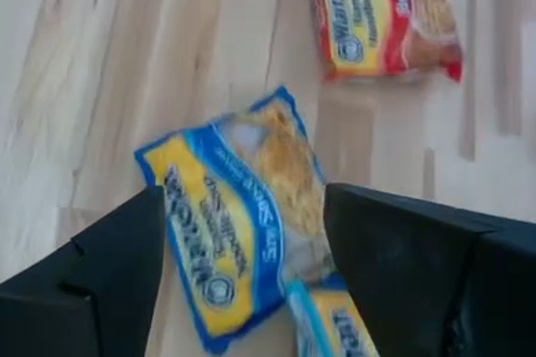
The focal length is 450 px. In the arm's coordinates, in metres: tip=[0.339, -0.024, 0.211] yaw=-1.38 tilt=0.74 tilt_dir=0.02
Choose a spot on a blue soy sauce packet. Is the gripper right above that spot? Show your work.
Blue soy sauce packet: pixel (239, 220)
Where the gripper would land: (178, 266)
Offset right in the picture ≈ 0.038 m
Offset up in the picture ≈ 0.028 m
Picture right, in the arm's axes = (cos(yaw), sin(yaw)) = (cos(-1.38), sin(-1.38)) = (0.190, -0.982)
Picture up, in the arm's axes = (-sin(yaw), cos(yaw)) = (0.982, 0.190)
Move = offset right × picture right + offset up × picture up = 0.038 × (0.190, -0.982) + 0.028 × (0.982, 0.190) = (0.035, -0.032) m
New position = tip + move = (0.339, -0.024) + (0.035, -0.032) = (0.374, -0.056) m
Distance to move = √(0.035² + (-0.032)²) = 0.047 m
Lined up (within 0.02 m)? 0.047 ≥ 0.02, so no
